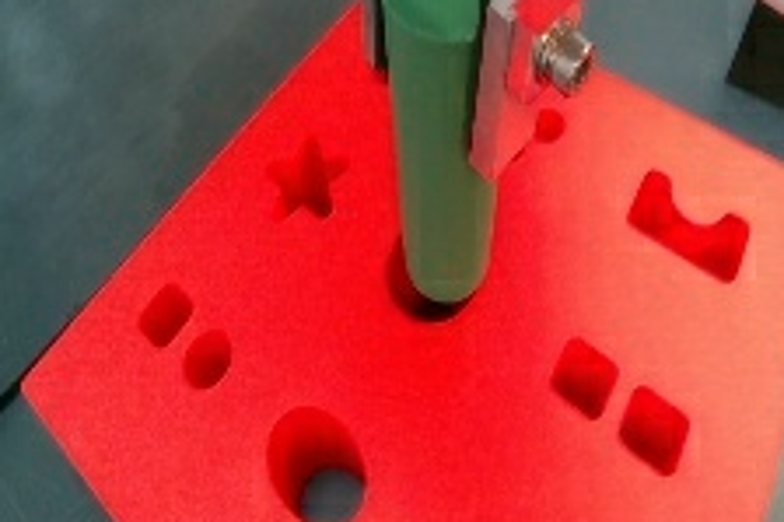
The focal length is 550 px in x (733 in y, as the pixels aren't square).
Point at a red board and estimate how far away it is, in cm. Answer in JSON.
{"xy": [589, 450], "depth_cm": 17.7}
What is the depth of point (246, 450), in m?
0.19
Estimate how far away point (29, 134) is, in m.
0.26
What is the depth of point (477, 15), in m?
0.12
